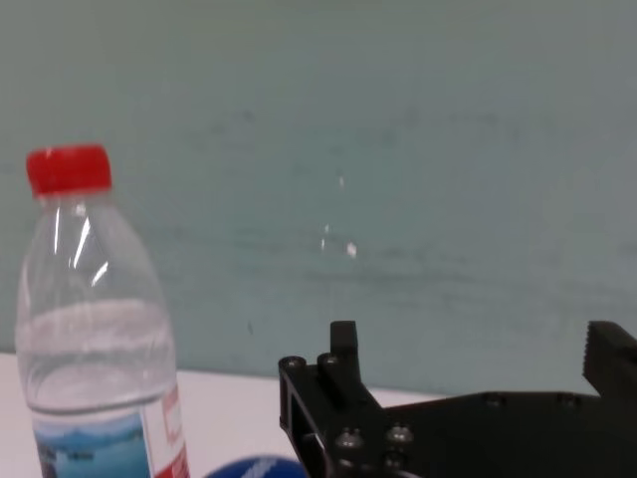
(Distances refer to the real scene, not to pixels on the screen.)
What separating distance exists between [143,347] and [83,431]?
0.04 m

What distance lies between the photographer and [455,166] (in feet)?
1.53

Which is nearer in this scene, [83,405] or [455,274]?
[83,405]

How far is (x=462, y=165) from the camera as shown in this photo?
465 millimetres

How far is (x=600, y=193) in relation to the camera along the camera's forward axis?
1.430ft

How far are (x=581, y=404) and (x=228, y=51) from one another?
0.46m

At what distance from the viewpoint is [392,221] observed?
49.5 cm

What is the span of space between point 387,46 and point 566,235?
196 millimetres

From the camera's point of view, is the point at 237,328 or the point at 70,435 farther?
the point at 237,328

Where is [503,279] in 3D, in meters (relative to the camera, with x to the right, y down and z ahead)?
(0.138, 0.025, 0.475)

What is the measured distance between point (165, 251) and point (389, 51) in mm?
283

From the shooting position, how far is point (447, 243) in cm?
48.4

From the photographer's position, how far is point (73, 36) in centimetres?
56.2

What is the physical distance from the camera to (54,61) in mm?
577

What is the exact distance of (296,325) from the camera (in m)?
0.55

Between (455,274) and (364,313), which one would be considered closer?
(455,274)

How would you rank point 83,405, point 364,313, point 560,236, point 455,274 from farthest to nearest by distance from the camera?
point 364,313
point 455,274
point 560,236
point 83,405

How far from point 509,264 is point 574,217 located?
5.9 cm

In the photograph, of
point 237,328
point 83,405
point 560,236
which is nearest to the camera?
point 83,405

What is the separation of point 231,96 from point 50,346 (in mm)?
329

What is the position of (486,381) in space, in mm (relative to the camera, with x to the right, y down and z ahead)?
(131, 111, 500)

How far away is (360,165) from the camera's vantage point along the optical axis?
1.618 feet

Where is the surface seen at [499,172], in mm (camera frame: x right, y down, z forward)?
(130, -56, 456)
